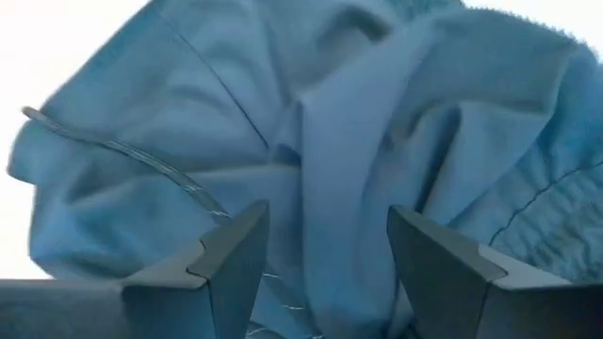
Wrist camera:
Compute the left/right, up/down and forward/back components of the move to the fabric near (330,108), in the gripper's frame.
0.006 meters right / 0.028 meters up / 0.075 meters forward

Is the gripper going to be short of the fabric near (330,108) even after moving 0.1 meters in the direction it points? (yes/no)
no

